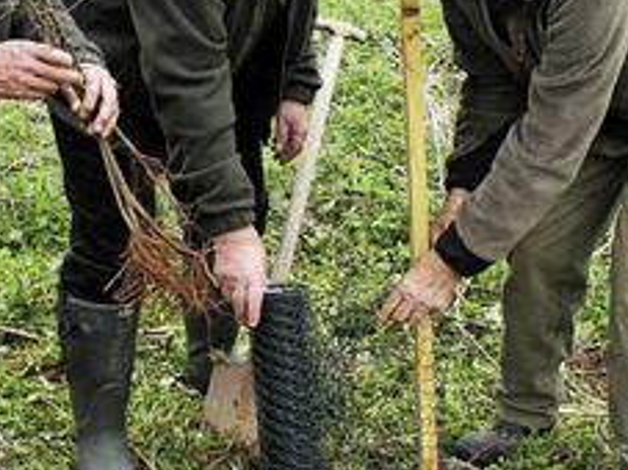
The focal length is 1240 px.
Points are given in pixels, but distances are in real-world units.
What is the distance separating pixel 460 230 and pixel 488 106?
0.56 m

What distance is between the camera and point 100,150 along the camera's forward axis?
9.05 ft

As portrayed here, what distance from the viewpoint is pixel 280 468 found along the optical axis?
289 centimetres

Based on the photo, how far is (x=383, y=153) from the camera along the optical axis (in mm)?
5006

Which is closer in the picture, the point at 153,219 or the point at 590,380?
the point at 153,219

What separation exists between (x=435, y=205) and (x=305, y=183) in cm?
164

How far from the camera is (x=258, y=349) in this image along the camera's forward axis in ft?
9.30

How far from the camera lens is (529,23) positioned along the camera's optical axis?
274 cm

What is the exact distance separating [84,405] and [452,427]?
1.03 metres

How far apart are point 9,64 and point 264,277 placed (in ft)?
2.63

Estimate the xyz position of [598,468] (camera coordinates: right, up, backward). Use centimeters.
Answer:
(74, -60, -332)

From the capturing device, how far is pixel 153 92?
2730 mm

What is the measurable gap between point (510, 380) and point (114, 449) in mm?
1069

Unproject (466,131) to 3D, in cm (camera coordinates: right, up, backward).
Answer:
(39, 27, -322)

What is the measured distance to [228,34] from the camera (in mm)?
2882

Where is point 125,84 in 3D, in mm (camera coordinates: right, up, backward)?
(-459, 368, -2993)

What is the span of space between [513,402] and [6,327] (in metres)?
1.60

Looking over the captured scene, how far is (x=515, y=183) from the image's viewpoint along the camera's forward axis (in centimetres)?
268

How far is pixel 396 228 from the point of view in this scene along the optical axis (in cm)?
451

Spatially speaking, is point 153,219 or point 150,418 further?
point 150,418
